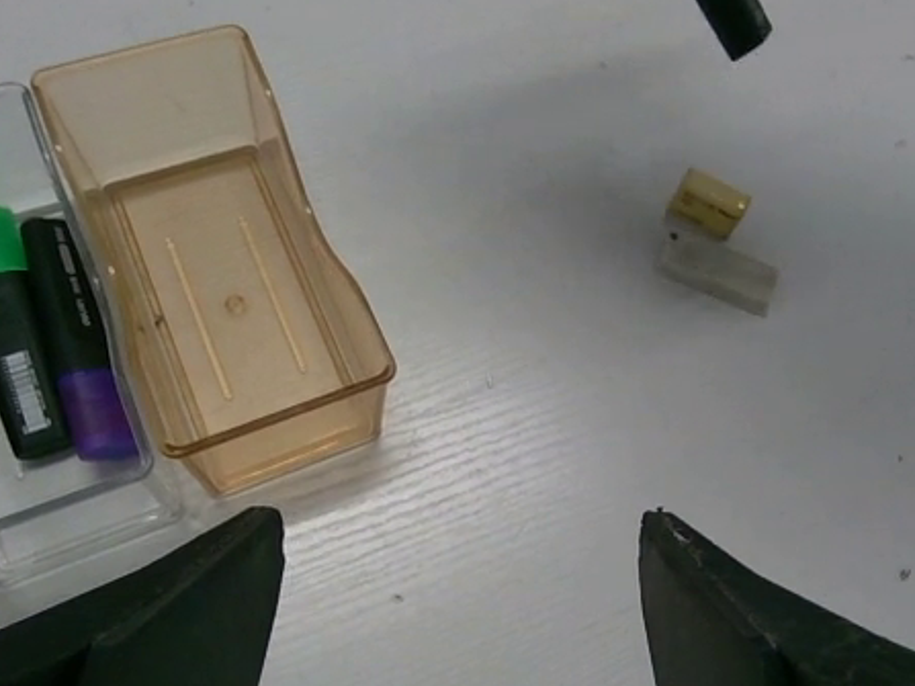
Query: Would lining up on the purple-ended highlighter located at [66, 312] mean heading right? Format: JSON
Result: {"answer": false}
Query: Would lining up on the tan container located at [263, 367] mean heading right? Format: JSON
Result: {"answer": false}
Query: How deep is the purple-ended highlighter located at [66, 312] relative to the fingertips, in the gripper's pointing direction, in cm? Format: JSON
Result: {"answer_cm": 15.0}
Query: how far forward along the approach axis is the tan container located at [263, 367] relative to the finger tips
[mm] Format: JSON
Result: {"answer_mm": 151}
